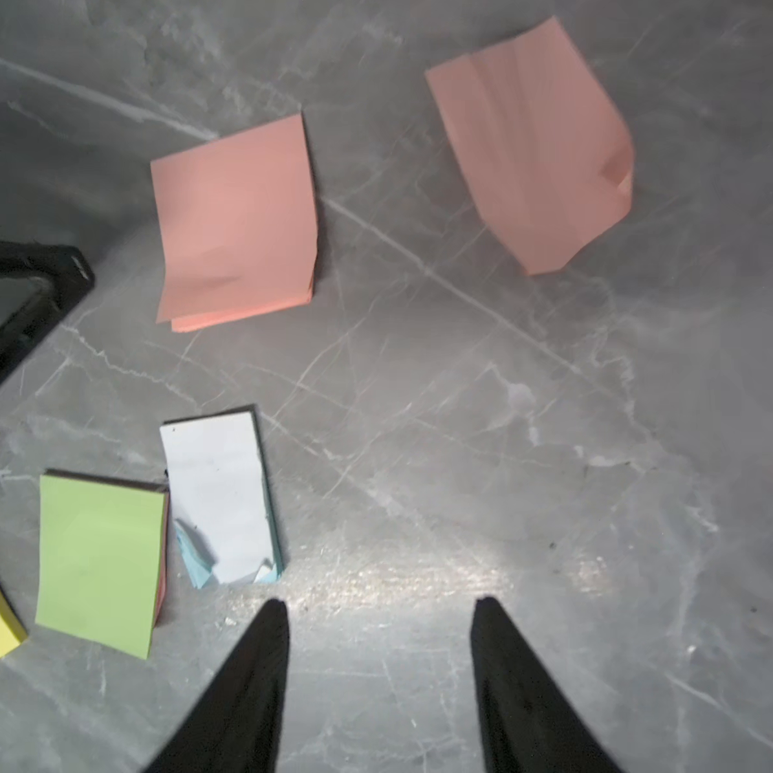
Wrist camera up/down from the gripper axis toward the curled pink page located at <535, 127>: up
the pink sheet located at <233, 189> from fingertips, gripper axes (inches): left: 2 / up: 3 / forward: 6
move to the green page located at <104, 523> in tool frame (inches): left: 6 / down: 3 / forward: 4
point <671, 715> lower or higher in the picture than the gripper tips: lower
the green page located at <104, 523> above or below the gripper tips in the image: above
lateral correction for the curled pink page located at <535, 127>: right
